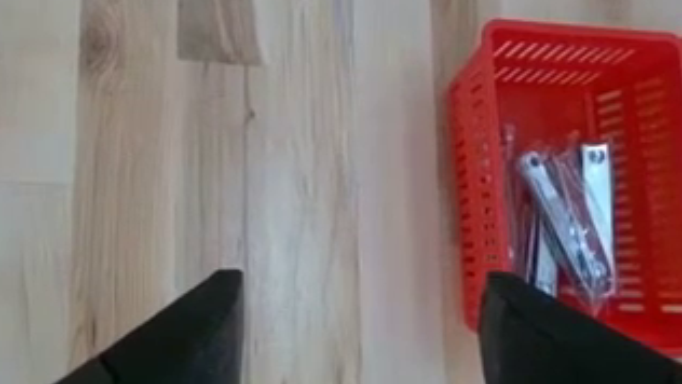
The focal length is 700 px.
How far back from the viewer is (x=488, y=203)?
0.314 metres

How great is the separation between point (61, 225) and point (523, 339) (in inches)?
9.69

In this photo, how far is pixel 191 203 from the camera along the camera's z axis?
0.311 meters

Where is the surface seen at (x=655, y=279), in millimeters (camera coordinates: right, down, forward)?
(157, 44, 362)

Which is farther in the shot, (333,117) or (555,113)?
(555,113)

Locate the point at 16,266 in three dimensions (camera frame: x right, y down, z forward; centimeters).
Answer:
(-13.5, 3.1, 28.2)

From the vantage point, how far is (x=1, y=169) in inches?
11.20

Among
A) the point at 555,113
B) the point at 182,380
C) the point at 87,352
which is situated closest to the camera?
the point at 182,380

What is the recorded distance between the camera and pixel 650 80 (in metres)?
0.364

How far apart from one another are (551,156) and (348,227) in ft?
0.375

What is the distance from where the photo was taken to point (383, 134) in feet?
1.147

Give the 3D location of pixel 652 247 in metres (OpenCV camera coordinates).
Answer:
(0.157, 0.028, 0.363)

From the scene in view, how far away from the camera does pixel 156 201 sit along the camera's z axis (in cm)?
30.6

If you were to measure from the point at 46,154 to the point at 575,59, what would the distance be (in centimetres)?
25.6

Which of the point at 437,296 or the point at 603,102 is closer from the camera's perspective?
the point at 437,296

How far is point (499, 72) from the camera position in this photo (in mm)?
361

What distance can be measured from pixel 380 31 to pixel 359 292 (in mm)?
132

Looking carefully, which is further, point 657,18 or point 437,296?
point 657,18

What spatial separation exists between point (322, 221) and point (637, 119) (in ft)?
0.575

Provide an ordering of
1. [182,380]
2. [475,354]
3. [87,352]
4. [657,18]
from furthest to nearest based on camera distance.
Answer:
[657,18] > [475,354] > [87,352] > [182,380]

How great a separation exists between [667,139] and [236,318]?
0.319 m

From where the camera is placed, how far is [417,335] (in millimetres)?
341

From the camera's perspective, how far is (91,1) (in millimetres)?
307
